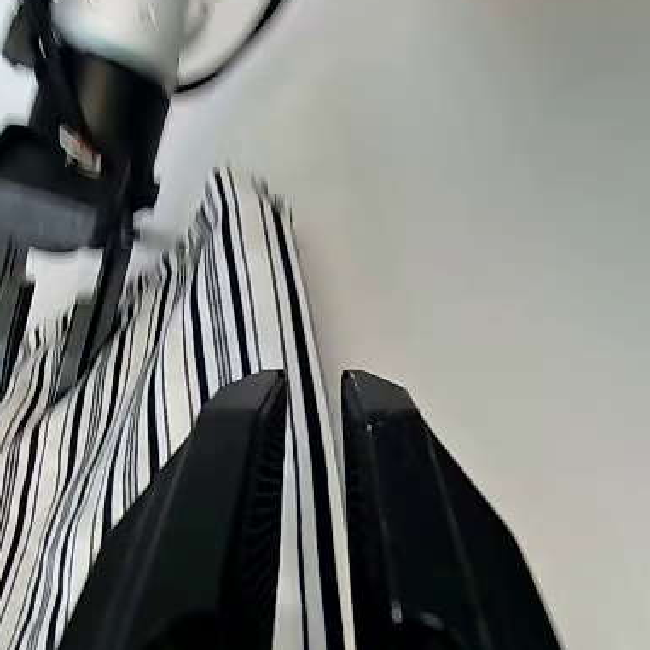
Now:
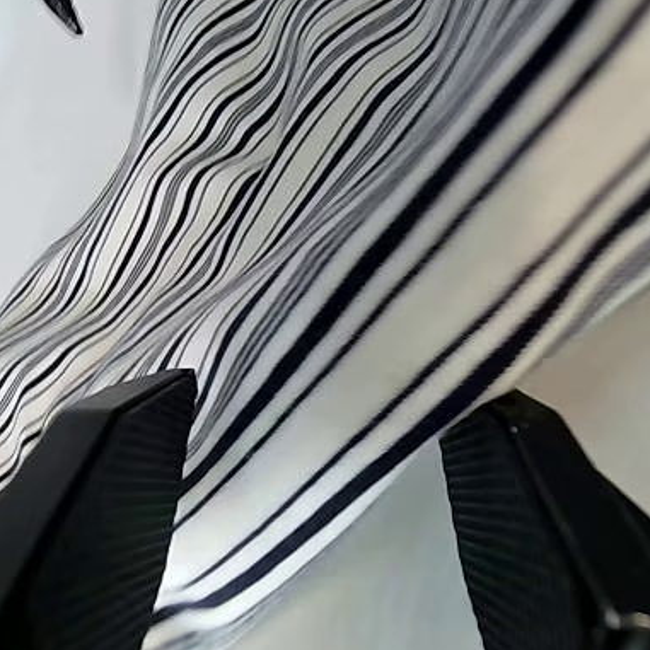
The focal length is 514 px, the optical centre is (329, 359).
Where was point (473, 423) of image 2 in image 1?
on the gripper
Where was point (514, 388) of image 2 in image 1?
moved
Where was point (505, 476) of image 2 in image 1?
on the gripper
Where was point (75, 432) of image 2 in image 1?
on the gripper
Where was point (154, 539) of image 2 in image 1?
on the gripper
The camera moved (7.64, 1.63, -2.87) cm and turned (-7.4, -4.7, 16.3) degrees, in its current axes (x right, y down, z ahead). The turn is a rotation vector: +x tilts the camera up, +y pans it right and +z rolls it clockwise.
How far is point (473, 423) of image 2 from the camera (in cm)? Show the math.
In image 1: it moves with the camera, so can't triangulate
Depth by eye ≈ 8.1 cm
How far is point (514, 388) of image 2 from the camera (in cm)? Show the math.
In image 1: it moved, so can't triangulate
Depth by eye ≈ 8.3 cm
